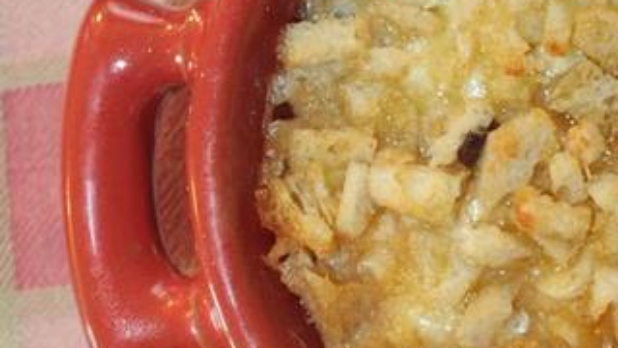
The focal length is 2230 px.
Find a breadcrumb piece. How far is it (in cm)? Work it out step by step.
Position in the image: (512, 157)
Edges: (479, 207), (543, 113)
Apparent size = √((543 − 479)² + (207 − 113)²) = 114 px
True size ≈ 2.5 cm
Distance from the camera = focal length × true size ÷ apparent size = 2230 × 2.5 ÷ 114 = 48.9 cm
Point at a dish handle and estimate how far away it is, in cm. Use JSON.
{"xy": [120, 188], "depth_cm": 51.8}
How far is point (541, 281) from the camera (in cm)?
49.9
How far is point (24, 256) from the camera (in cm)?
59.9
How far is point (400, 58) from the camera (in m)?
0.506
